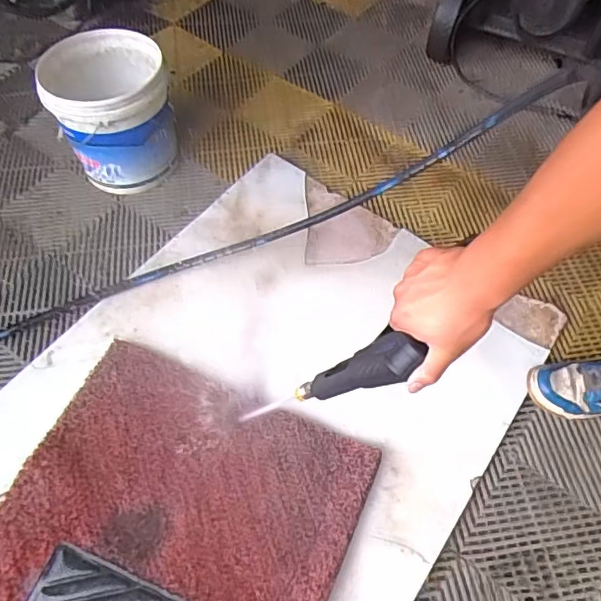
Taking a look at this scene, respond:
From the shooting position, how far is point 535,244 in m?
0.43

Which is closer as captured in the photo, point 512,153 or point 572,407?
point 572,407

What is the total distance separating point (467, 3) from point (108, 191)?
1035 millimetres

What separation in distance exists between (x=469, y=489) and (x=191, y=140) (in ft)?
3.34

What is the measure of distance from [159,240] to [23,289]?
11.73 inches

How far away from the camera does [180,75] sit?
5.134ft

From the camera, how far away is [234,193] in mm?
1305

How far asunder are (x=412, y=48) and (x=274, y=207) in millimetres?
823

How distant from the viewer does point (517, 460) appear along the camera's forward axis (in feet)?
3.18

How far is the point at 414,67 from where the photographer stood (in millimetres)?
1616

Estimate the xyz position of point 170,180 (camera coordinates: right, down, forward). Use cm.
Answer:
(-31.5, -28.8, 132.0)

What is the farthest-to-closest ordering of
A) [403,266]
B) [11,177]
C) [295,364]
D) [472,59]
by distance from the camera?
1. [472,59]
2. [11,177]
3. [403,266]
4. [295,364]

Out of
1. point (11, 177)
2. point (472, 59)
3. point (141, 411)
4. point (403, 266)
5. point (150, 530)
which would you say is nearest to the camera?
point (150, 530)

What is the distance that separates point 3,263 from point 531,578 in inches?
47.11

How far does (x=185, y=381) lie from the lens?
0.99m

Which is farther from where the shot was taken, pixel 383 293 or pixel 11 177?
pixel 11 177

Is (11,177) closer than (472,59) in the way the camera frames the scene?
Yes

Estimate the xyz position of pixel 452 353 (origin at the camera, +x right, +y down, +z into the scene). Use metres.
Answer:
(0.148, 0.052, 0.535)

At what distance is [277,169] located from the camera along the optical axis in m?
1.34

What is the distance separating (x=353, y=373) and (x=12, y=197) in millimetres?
1067

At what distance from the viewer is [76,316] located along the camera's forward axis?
3.655ft

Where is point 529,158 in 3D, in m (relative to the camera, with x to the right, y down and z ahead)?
(0.605, -0.376, 1.448)

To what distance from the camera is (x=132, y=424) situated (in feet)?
3.15
